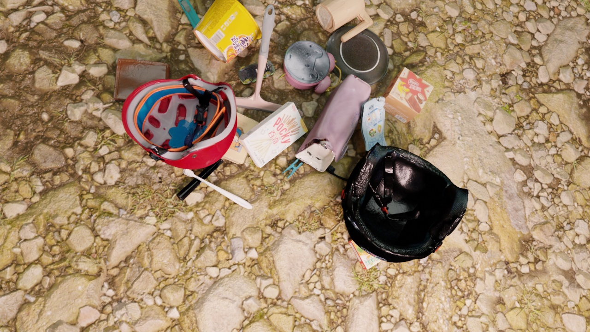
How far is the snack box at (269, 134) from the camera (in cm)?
100.8
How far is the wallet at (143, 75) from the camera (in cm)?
98.8
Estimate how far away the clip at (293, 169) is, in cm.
102.4
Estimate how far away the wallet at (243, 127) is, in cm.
100.9
